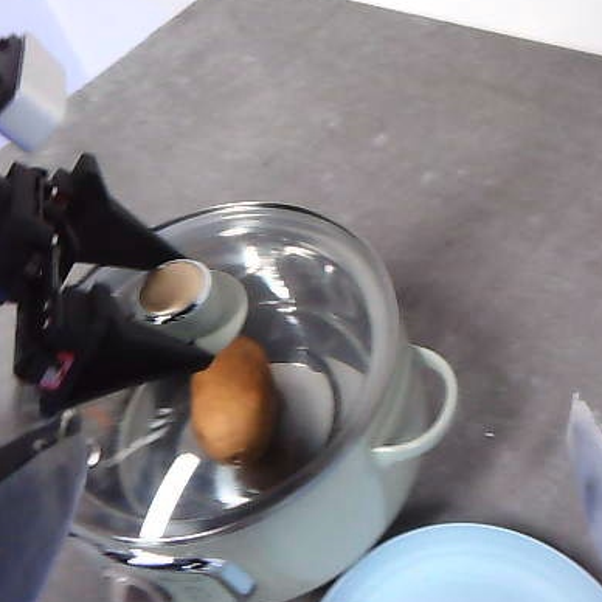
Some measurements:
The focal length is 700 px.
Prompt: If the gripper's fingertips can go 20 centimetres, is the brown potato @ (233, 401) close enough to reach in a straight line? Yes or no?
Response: no

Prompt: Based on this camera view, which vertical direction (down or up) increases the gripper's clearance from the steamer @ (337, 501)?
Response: up

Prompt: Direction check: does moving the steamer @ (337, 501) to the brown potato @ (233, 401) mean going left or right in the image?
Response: left

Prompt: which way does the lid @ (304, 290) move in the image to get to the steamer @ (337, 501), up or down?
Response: down

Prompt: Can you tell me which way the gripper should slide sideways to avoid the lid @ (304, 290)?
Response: right

